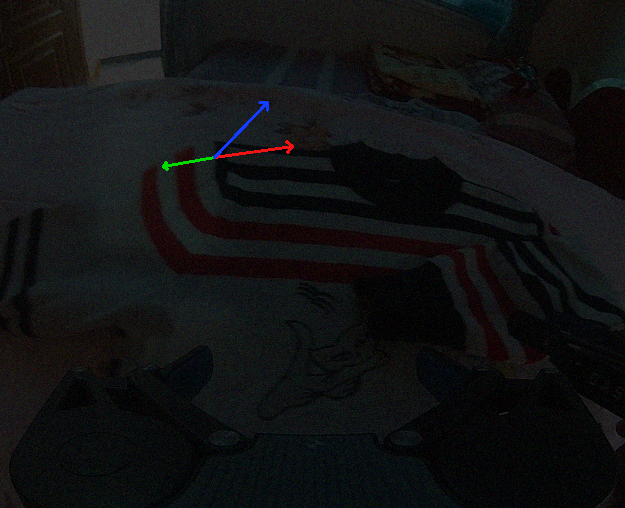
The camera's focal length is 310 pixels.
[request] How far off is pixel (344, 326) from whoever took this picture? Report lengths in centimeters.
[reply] 21.5 centimetres.
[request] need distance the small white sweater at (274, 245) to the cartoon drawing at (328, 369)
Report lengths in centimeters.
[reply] 10.8 centimetres.
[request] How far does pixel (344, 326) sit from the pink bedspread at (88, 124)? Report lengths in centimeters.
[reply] 45.7 centimetres.
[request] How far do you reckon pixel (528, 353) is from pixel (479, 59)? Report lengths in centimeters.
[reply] 171.0 centimetres.
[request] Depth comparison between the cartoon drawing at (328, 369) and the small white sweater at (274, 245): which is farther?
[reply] The small white sweater.
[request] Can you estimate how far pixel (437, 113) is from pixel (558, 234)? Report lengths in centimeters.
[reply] 73.4 centimetres.
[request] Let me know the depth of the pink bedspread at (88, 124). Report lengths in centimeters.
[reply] 34.4 centimetres.
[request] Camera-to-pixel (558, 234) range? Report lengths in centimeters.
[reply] 32.7 centimetres.
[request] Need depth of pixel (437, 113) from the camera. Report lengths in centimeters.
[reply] 90.5 centimetres.
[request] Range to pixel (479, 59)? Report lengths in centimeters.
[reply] 125.2 centimetres.
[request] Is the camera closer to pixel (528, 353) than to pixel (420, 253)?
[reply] Yes.
